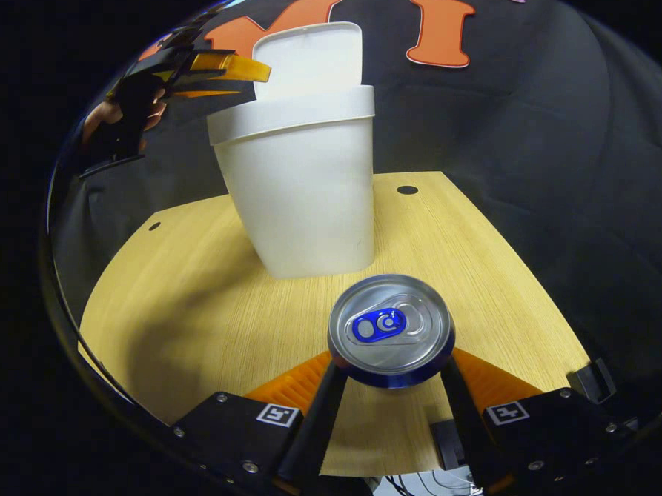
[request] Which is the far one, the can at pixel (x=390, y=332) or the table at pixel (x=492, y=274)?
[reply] The table is further away.
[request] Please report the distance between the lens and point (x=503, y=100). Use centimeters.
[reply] Roughly 38.8 cm.
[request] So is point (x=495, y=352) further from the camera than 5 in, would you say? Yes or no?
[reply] Yes.
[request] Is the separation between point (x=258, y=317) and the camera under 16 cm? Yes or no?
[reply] No.
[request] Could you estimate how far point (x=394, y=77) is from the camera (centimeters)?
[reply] About 41.0 cm.
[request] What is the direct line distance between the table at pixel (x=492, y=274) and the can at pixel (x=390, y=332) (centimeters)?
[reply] They're about 26.8 cm apart.
